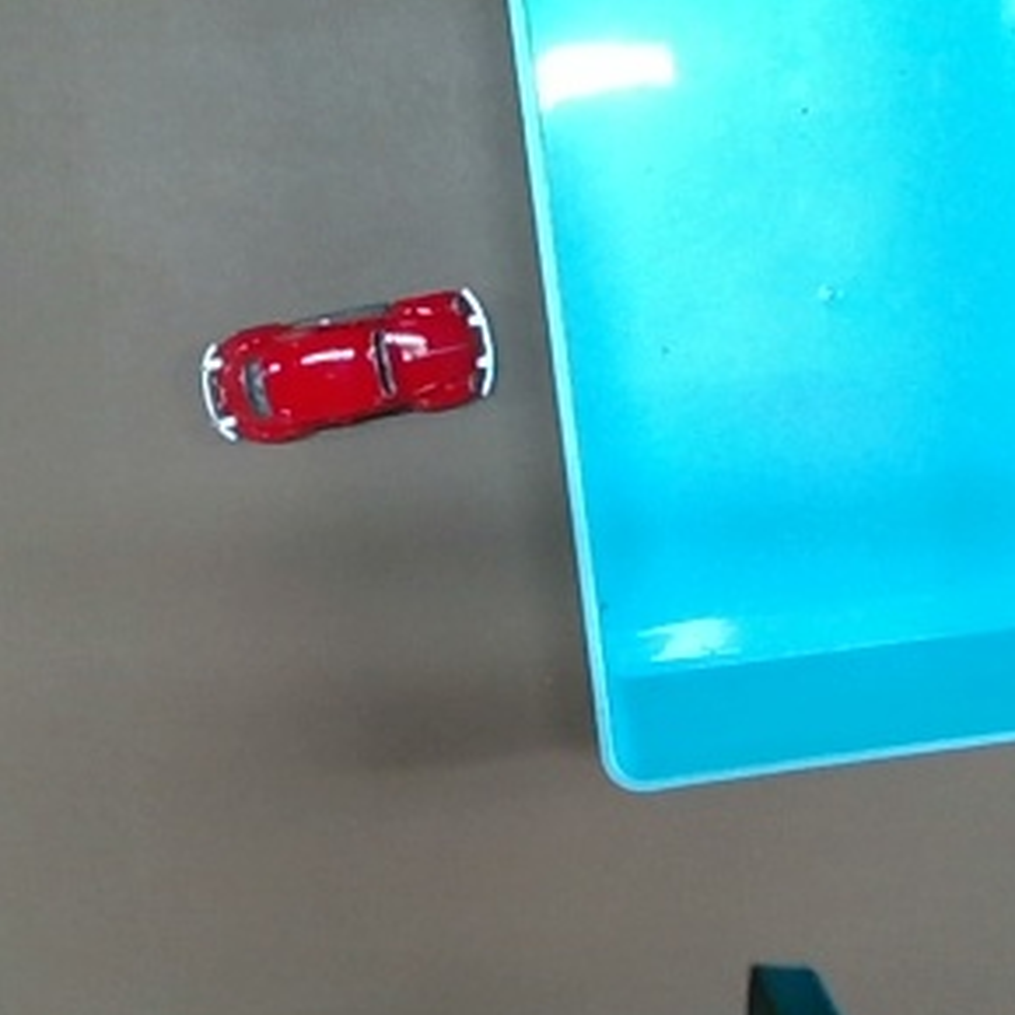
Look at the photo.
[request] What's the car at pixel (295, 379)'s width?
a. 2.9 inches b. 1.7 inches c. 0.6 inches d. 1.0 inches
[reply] b. 1.7 inches
